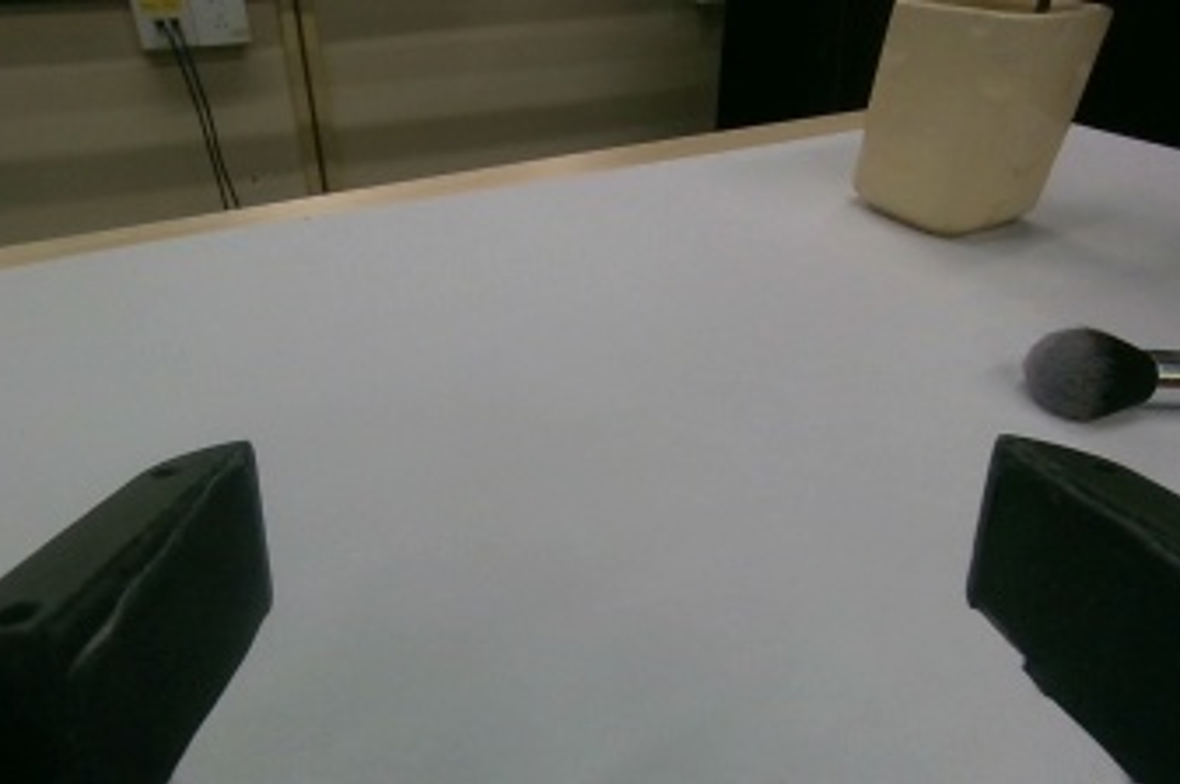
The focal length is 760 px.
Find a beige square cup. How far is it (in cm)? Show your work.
Location: (989, 61)
Opposite edges: (877, 84), (1067, 132)
Size in the image = √((1067 − 877)² + (132 − 84)²) = 196 px
Real size ≈ 9.9 cm
Distance from the camera = focal length × real size / size in the image = 760 × 9.9 / 196 = 38.4 cm
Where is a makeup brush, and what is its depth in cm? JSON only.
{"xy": [1090, 376], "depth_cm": 26.6}
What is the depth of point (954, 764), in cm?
17.1
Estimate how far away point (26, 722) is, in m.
0.06
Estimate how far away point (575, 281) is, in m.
0.36
